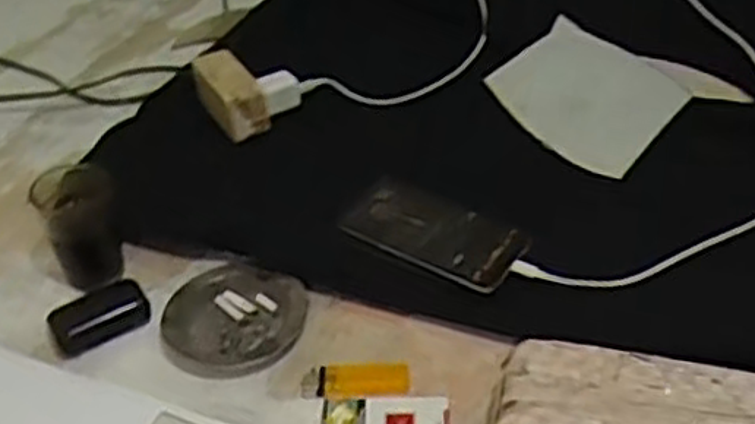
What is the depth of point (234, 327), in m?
0.71
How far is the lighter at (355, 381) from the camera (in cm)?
67.4
